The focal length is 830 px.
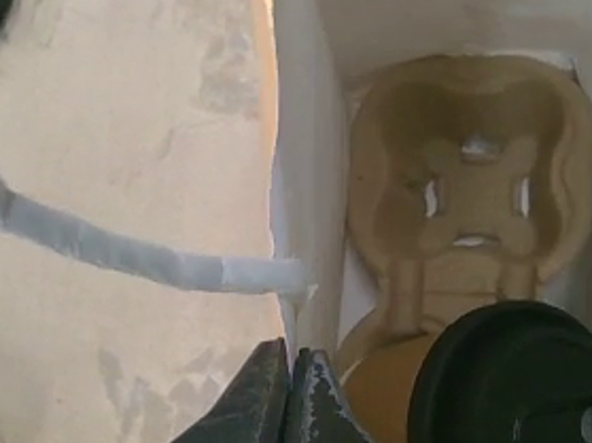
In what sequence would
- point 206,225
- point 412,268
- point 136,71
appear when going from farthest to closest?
point 136,71 → point 206,225 → point 412,268

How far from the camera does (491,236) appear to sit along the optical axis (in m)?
0.351

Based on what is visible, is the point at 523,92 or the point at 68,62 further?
the point at 68,62

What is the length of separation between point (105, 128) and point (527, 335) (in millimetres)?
323

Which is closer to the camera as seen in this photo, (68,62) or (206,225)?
(206,225)

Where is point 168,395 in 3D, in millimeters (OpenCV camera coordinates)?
(-68, 93, 447)

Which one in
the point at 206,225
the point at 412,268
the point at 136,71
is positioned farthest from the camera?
the point at 136,71

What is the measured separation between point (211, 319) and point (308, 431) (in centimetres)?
35.0

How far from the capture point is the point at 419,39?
14.47 inches

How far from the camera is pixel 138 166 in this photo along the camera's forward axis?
485 millimetres

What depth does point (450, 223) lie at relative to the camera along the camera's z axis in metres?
0.360

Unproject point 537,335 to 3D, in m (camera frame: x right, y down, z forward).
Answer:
(0.075, 0.035, 0.252)

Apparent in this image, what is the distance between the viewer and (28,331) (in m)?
0.489

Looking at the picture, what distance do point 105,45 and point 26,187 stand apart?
0.099 meters

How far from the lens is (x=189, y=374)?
1.461 feet

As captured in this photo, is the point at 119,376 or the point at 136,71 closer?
the point at 119,376

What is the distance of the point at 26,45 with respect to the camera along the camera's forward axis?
1.760 feet

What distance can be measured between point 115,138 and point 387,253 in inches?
8.27

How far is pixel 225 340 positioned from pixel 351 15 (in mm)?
185

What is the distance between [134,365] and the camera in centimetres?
45.9

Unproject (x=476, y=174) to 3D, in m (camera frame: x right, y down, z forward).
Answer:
(0.080, -0.021, 0.364)

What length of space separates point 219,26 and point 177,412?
0.220 metres

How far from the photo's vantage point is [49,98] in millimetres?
520
